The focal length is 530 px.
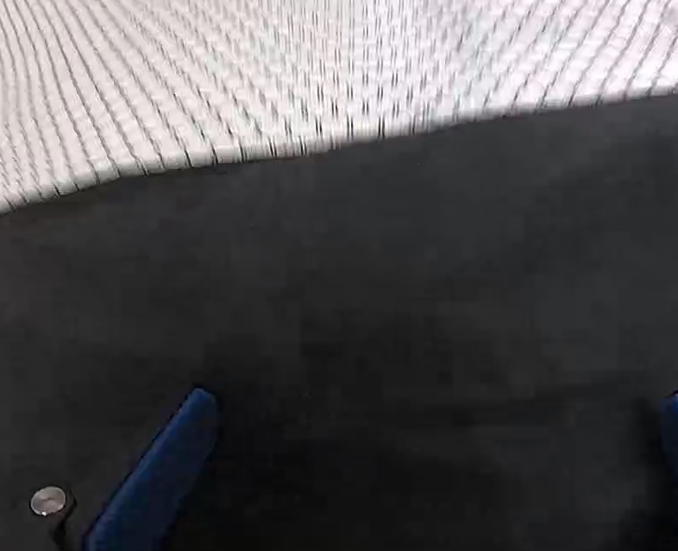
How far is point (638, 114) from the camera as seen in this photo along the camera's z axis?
165 millimetres

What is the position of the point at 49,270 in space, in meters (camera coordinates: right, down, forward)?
(-0.113, 0.000, 0.184)

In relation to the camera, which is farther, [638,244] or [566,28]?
[566,28]

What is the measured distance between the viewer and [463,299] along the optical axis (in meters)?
0.150

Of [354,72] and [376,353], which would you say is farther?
[354,72]

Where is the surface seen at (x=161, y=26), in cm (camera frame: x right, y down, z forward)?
(-10.0, -12.9, 25.4)

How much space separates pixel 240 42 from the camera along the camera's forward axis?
234 millimetres

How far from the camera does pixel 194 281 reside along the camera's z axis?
170mm

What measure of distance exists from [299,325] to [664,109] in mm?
152

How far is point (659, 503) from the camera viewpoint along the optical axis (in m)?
0.114

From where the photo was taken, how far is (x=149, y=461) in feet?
0.328

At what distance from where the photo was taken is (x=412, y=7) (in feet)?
0.739

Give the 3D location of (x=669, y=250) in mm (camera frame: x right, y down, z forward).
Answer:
(103, -7, 144)

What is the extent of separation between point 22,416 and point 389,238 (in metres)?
0.143

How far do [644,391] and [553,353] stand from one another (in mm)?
29

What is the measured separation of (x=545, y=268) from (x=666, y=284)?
0.130 feet

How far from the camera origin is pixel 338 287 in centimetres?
16.0

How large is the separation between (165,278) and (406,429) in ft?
0.303

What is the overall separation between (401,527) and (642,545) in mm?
65

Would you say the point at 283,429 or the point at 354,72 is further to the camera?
the point at 354,72

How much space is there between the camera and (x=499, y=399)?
0.137m
